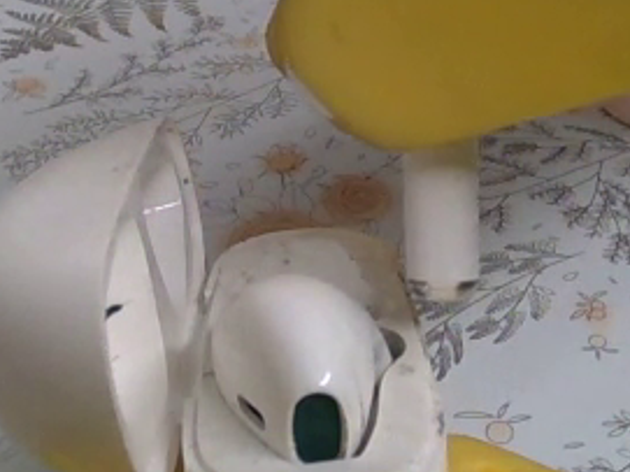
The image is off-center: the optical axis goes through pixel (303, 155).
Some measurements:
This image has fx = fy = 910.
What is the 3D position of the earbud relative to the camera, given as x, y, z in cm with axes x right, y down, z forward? (0.0, 1.4, 6.4)
